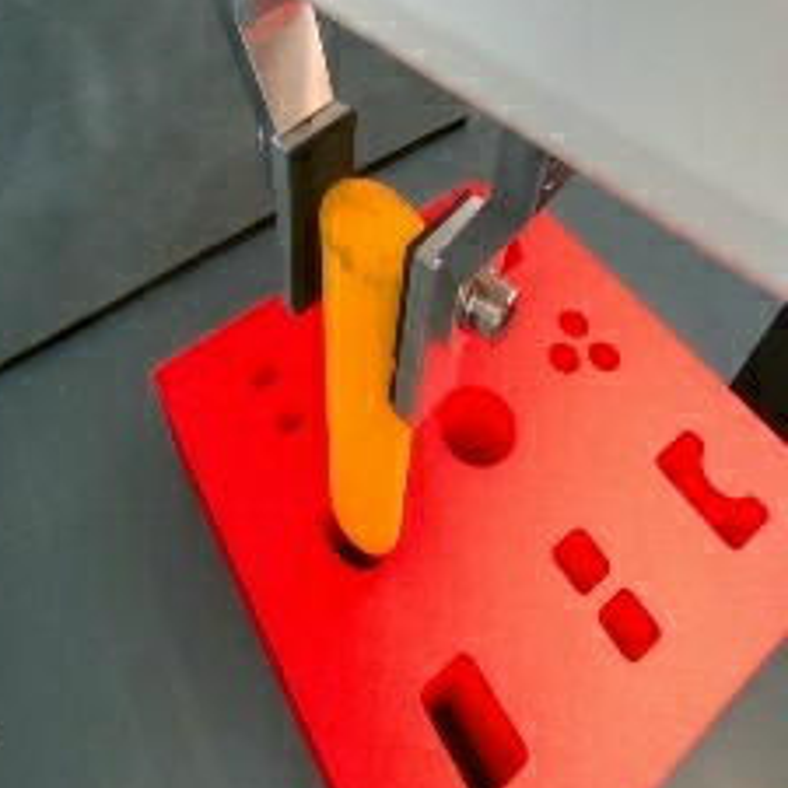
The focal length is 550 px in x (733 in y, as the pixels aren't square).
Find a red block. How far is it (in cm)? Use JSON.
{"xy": [488, 702], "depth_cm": 20.7}
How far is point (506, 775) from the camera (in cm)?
21.3
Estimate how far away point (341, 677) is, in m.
0.205
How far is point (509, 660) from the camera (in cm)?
20.6
